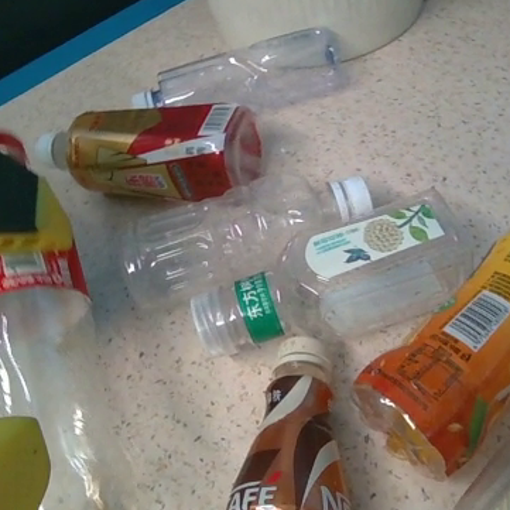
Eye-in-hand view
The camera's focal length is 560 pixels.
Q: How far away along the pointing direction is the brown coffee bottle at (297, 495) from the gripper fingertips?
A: 95mm
